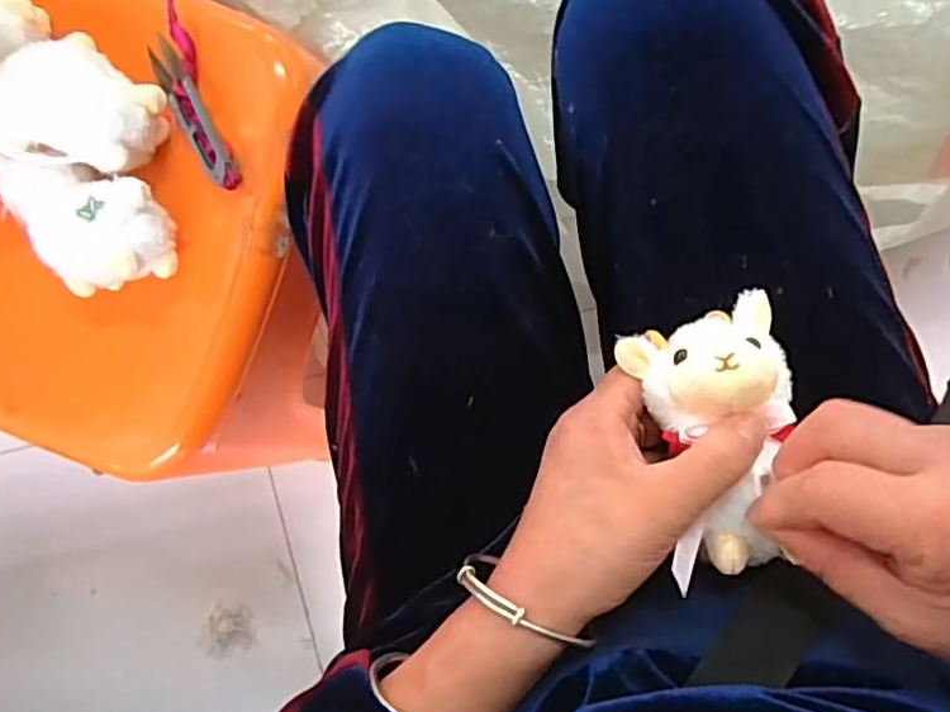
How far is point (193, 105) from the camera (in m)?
0.448
